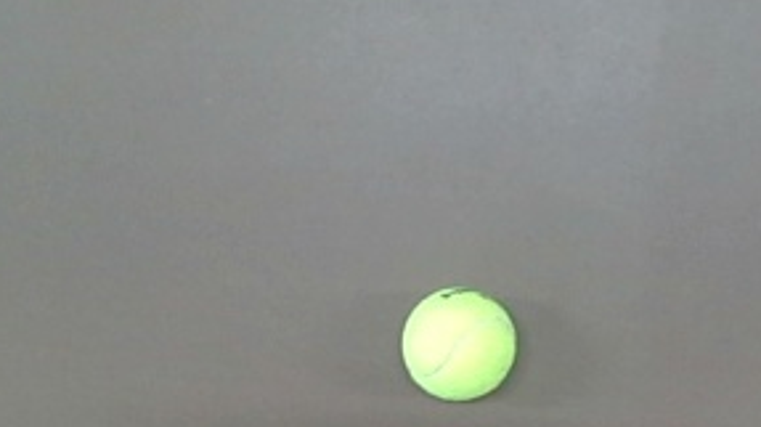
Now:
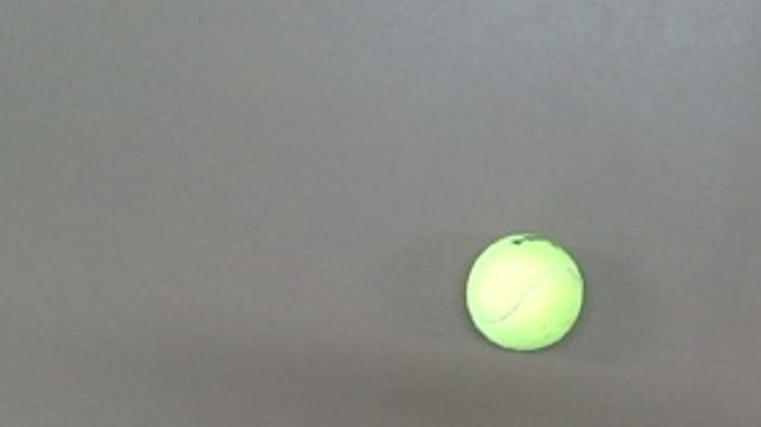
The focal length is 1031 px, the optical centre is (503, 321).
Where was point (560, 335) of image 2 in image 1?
[497, 382]
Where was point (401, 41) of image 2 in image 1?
[324, 112]
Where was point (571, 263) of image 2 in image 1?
[501, 312]
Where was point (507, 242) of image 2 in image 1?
[437, 297]
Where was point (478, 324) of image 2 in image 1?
[415, 378]
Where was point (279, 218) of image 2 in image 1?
[221, 291]
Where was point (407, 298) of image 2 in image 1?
[349, 359]
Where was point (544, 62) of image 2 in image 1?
[462, 121]
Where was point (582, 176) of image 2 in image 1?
[507, 227]
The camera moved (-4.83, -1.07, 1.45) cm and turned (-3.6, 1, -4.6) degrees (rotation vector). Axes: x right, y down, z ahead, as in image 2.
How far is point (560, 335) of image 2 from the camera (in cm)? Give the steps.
Match in image 1: (497, 382)
Lens distortion: small
With the camera's turn undone = (497, 382) rotated by (3.6, -1, 4.6) degrees = (477, 316)
Shift in x = 477 - 560 = -83 px
Pixels from centre = 477 - 503 = -26 px
Depth = (focal length * move right - pixels from centre * move ahead) / shift = (1031 * (-4.83) - (-26) * 1.45) / (-83) = (-4979.73 - (-37.7)) / (-83) = -4942.03 / (-83) = 59.5 cm
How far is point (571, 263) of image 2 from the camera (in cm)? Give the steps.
Match in image 1: (501, 312)
Lens distortion: small
With the camera's turn undone = (501, 312) rotated by (3.6, -1, 4.6) degrees = (486, 246)
Shift in x = 486 - 571 = -85 px
Pixels from centre = 486 - 503 = -17 px
Depth = (focal length * move right - pixels from centre * move ahead) / shift = (1031 * (-4.83) - (-17) * 1.45) / (-85) = (-4979.73 - (-24.65)) / (-85) = -4955.08 / (-85) = 58.3 cm
